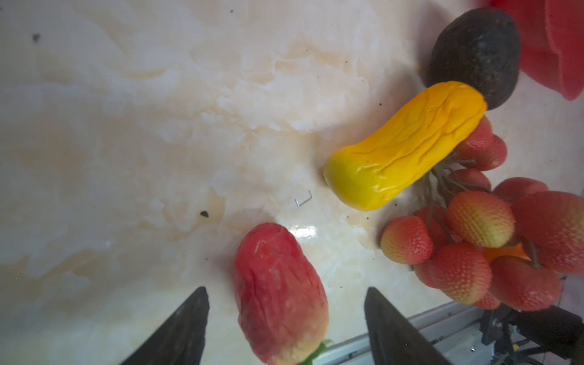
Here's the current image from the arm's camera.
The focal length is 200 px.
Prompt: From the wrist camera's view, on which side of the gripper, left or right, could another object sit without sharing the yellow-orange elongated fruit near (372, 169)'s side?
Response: Left.

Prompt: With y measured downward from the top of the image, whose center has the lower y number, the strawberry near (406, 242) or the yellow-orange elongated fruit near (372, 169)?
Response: The yellow-orange elongated fruit.

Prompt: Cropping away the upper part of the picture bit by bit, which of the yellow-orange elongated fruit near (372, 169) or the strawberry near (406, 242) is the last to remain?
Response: The strawberry.

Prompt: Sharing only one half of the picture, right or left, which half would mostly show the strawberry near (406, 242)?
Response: Right.

